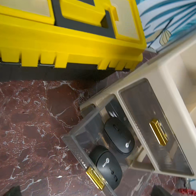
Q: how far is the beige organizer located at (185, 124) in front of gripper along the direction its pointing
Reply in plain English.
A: Depth-wise, along the approach, the beige organizer located at (185, 124) lies in front of the fingers by 114 mm.
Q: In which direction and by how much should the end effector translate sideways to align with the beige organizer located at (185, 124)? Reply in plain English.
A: Laterally, the beige organizer located at (185, 124) lies away from the gripper tips by 151 mm to the right.
